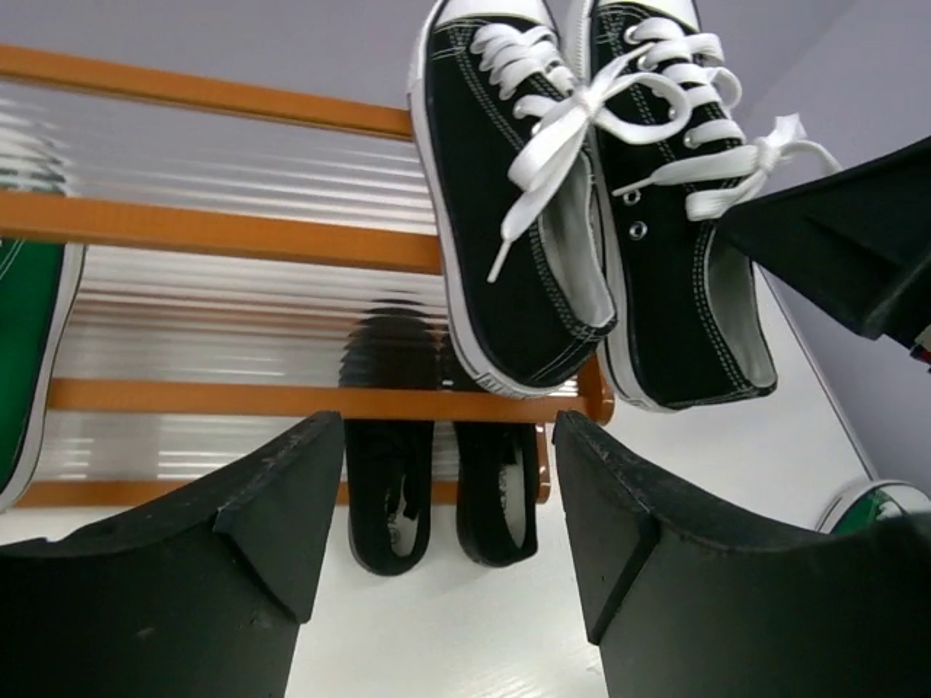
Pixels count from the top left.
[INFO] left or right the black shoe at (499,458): right
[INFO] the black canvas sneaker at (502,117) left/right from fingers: right 0.9 inches
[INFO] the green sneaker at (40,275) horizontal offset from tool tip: left 9.8 inches
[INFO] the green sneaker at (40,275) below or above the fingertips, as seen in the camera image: above
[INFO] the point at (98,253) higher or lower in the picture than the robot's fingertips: higher
